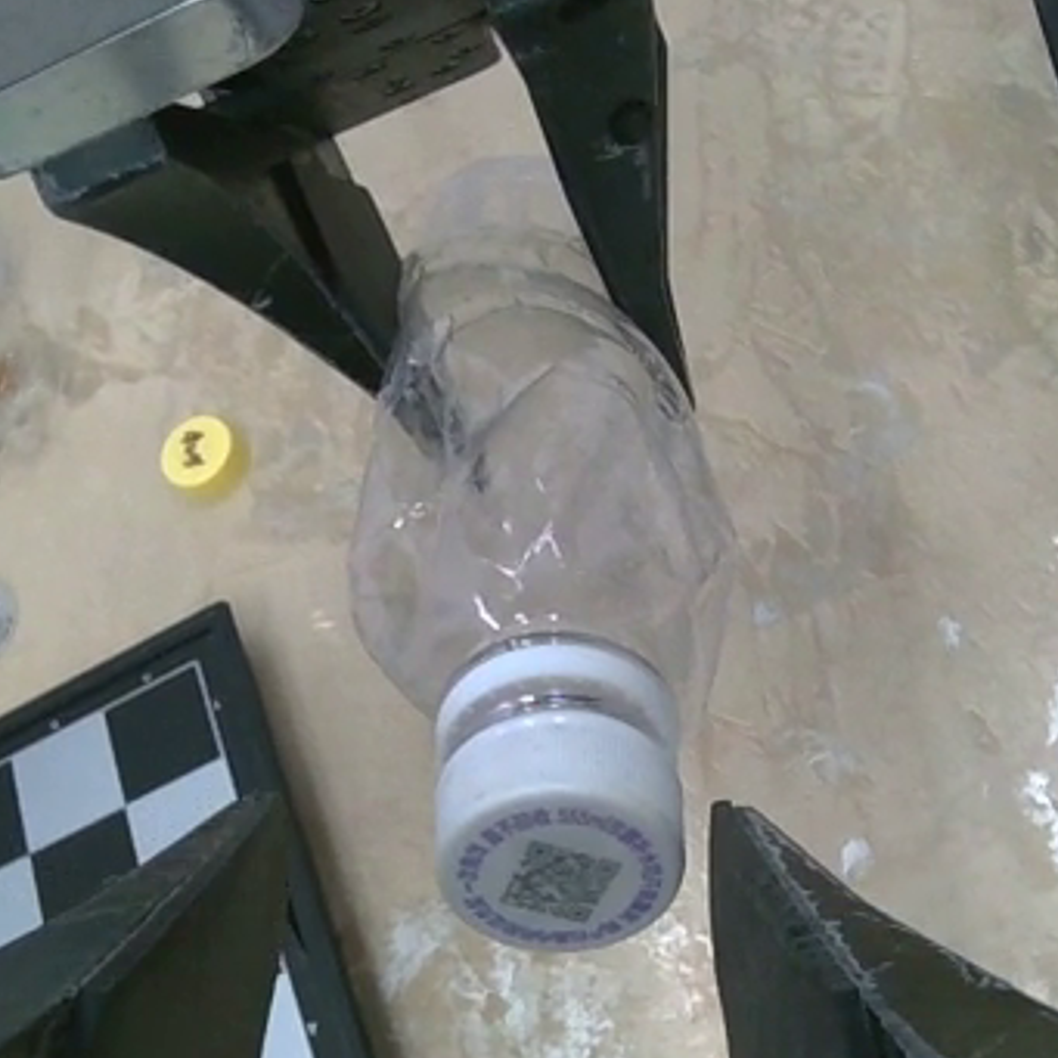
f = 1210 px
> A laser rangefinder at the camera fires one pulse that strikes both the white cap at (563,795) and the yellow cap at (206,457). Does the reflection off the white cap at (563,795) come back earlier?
yes
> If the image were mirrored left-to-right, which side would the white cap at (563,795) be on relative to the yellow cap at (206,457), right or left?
left
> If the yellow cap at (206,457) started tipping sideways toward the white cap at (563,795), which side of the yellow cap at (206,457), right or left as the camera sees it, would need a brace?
right
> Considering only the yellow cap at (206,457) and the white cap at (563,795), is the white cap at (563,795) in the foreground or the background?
the foreground
